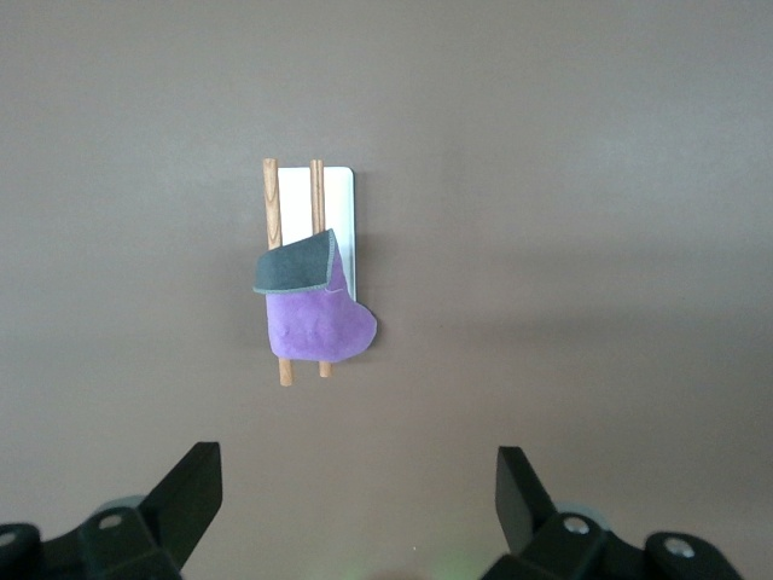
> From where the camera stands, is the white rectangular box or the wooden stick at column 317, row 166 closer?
The wooden stick
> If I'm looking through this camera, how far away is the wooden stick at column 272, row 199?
18.6 inches
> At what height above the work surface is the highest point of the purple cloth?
5.0 inches
